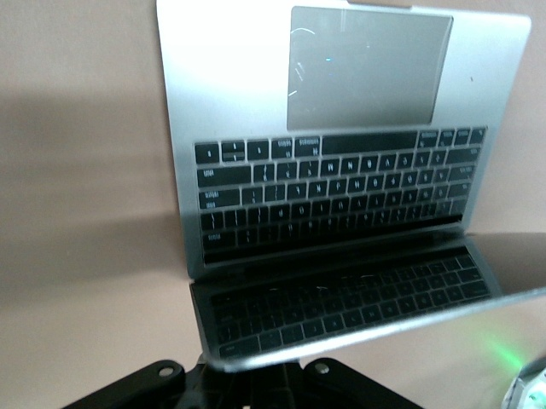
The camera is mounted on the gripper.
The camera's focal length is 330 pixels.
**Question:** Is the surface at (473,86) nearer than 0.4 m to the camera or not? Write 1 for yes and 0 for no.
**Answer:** 1

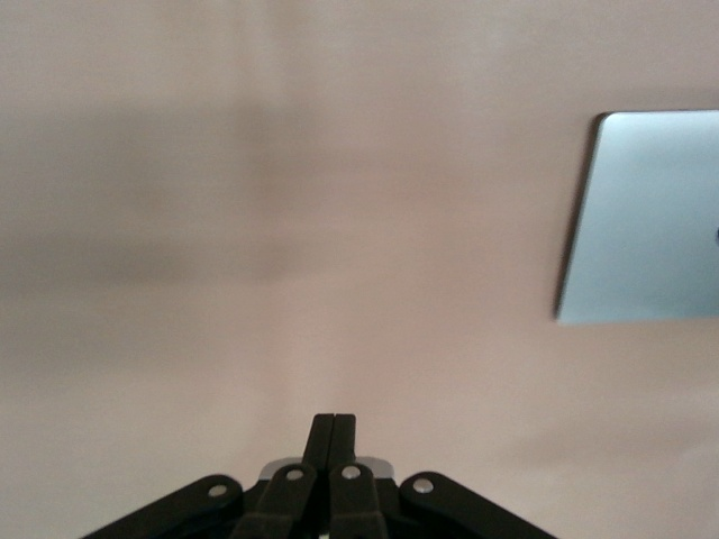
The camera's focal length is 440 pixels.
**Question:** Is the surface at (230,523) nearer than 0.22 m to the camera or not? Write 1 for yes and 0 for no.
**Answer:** 1

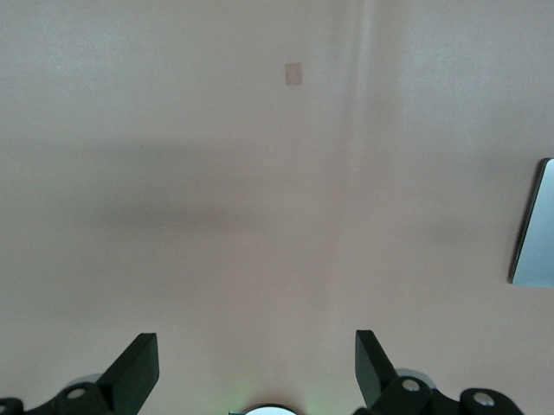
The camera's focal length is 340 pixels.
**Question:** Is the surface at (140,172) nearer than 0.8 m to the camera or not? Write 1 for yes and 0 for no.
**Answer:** 1

